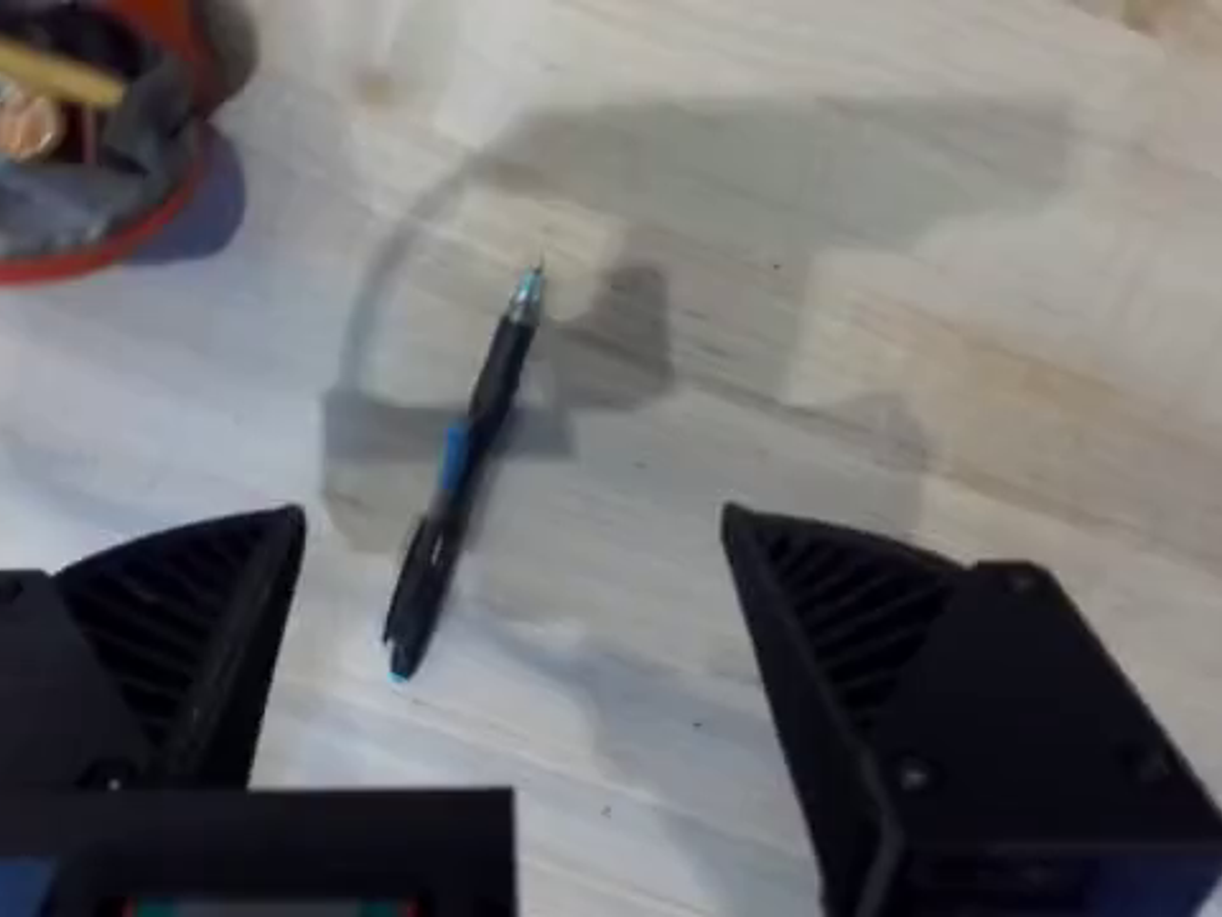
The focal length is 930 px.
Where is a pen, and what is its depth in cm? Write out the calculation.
Pixel: (474, 431)
Edges: (391, 670), (532, 269)
Apparent span = √((532 - 391)² + (670 - 269)²) = 425 px
Physical span ≈ 14.1 cm
Distance = focal length · physical span / apparent span = 930 · 14.1 / 425 = 30.9 cm
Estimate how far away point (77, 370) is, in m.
0.307
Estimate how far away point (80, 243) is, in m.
0.225
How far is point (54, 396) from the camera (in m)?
0.309
